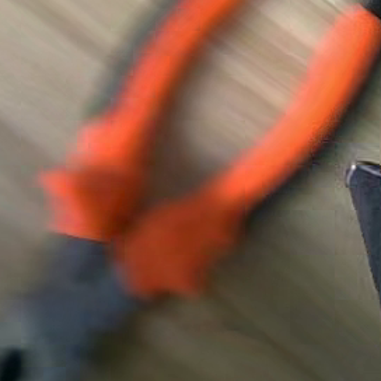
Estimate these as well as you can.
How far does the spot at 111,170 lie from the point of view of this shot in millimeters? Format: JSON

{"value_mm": 133}

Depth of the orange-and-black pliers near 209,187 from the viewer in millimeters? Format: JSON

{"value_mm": 138}

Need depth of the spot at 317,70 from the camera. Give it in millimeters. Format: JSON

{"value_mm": 145}

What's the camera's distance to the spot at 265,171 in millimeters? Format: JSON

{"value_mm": 137}

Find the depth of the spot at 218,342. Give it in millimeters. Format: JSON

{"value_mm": 137}

